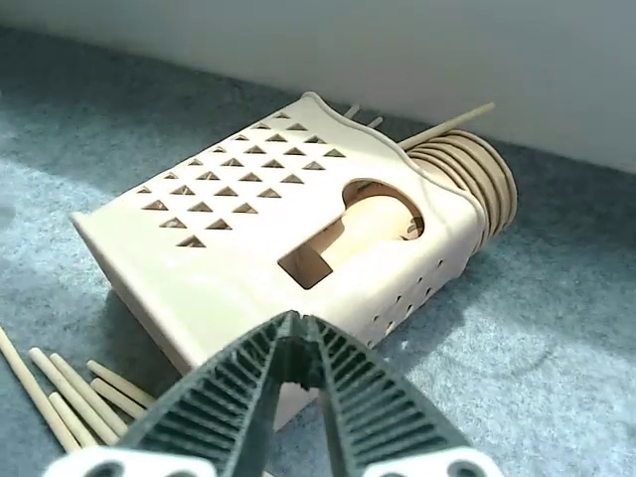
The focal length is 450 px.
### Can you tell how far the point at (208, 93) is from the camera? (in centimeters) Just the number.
41.4

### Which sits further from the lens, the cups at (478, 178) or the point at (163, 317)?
cups at (478, 178)

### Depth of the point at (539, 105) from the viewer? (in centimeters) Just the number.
35.3

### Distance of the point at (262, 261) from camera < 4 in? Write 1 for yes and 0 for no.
0

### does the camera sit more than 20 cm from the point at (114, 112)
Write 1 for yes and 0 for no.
1

